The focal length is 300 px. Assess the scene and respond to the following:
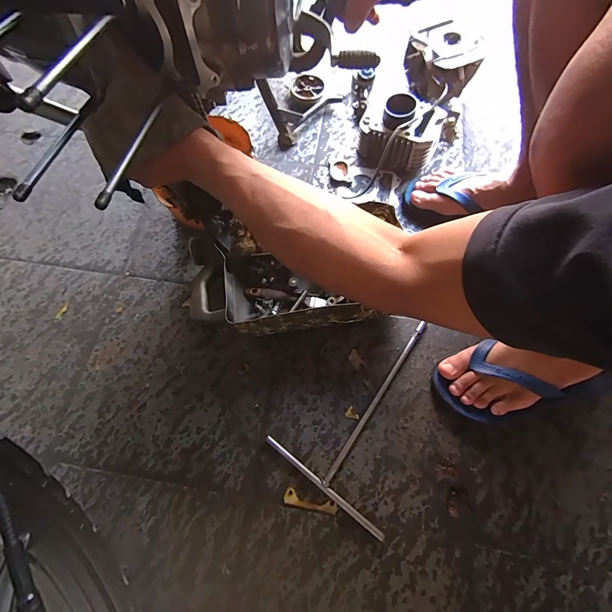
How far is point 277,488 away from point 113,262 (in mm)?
473

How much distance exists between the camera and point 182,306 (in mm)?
522

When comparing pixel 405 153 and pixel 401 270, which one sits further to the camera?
pixel 405 153

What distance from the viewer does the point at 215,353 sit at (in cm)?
49.1

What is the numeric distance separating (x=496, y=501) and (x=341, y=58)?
56.1 centimetres

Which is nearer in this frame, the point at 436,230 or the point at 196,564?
the point at 436,230

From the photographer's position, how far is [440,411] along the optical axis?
459 millimetres

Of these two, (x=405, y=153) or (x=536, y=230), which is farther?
(x=405, y=153)

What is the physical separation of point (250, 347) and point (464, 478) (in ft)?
1.194

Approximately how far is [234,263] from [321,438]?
0.322 metres

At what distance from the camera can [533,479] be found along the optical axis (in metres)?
0.414

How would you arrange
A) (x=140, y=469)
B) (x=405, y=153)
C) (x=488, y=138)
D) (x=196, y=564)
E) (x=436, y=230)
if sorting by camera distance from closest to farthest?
(x=436, y=230)
(x=196, y=564)
(x=140, y=469)
(x=405, y=153)
(x=488, y=138)

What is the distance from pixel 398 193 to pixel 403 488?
1.642ft

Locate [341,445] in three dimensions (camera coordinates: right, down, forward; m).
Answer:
(0.051, 0.201, 0.438)

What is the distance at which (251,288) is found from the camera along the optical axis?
515 mm

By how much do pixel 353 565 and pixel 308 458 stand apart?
135 mm

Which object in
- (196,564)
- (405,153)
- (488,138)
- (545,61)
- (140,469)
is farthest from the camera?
(488,138)

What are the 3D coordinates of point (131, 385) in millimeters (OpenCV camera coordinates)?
(-273, 124, 475)

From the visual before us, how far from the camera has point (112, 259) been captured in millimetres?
556

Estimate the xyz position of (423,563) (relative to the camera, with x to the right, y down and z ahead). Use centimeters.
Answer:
(14.9, 32.9, 38.8)

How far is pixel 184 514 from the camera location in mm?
412

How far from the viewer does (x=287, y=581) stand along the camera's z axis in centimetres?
38.6

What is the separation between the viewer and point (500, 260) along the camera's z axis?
17.8cm
